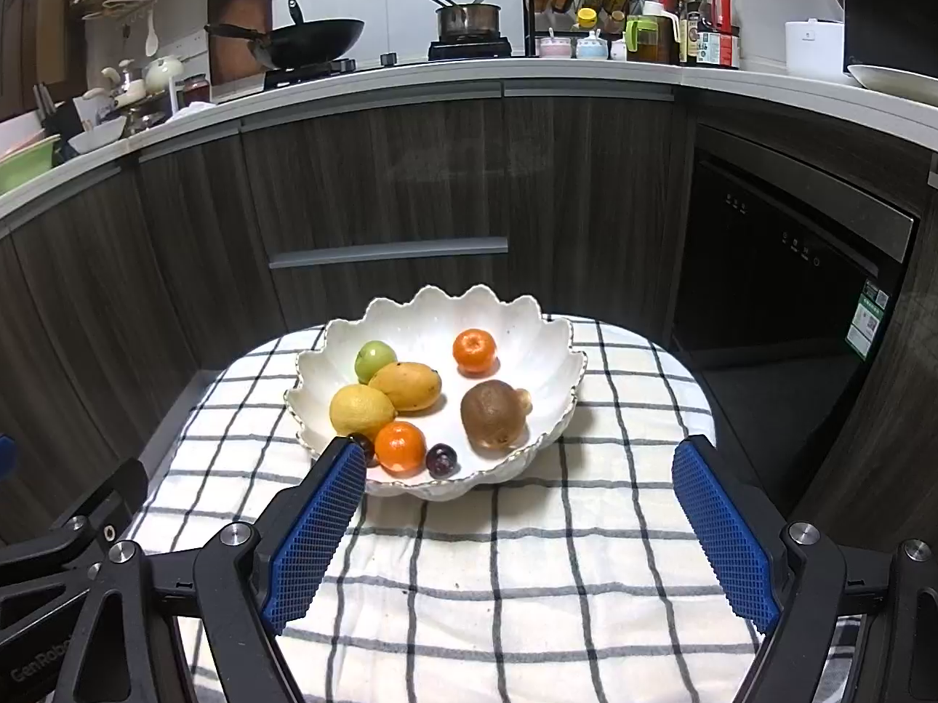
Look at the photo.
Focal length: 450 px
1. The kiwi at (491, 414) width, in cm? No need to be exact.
Looks like 6 cm.
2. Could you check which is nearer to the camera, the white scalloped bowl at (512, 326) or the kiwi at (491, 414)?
That would be the kiwi.
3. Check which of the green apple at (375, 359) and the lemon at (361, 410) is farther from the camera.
That's the green apple.
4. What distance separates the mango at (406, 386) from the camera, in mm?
That's 423 mm.
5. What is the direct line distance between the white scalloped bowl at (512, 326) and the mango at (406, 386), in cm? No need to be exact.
approx 15 cm
